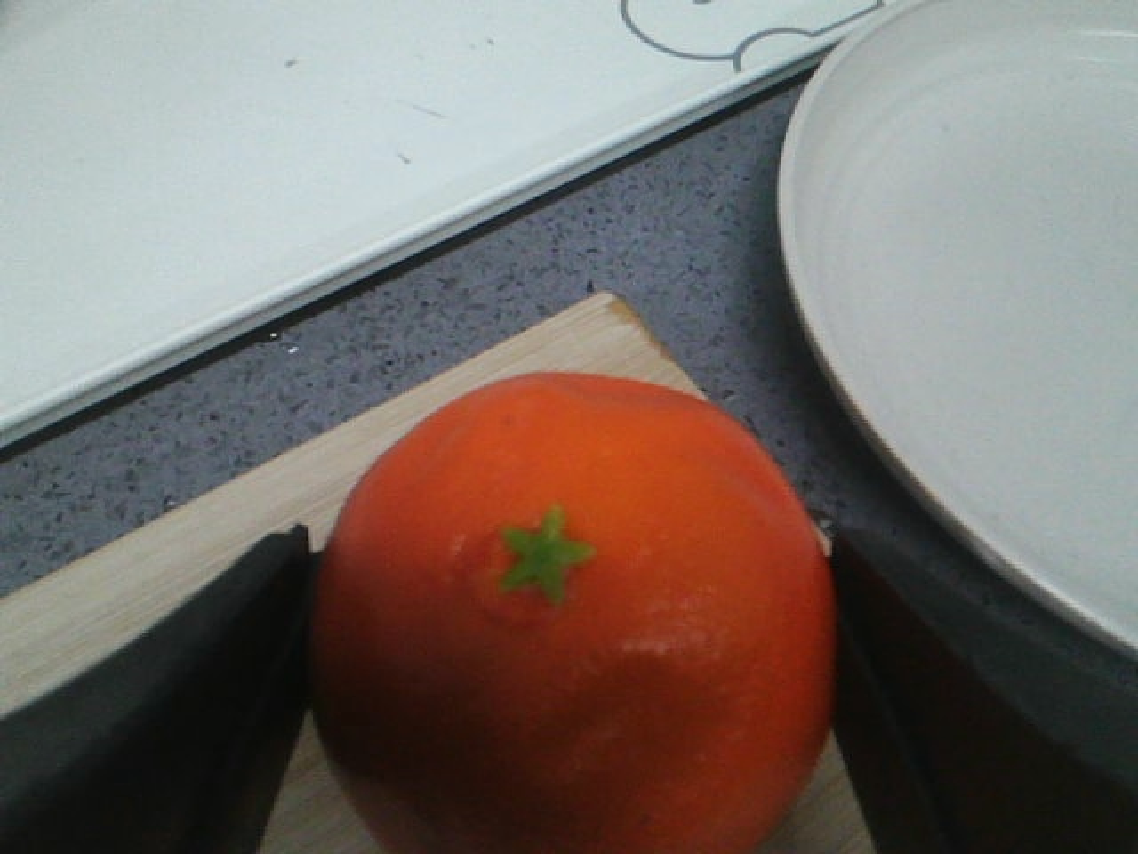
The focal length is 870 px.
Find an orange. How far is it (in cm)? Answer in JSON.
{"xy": [575, 614], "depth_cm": 8.9}
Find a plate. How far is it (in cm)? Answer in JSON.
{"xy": [957, 177], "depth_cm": 22.0}
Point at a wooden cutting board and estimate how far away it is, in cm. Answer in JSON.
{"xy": [68, 618], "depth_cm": 14.7}
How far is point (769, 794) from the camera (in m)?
0.091
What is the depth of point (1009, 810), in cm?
7.4
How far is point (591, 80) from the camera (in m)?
0.238
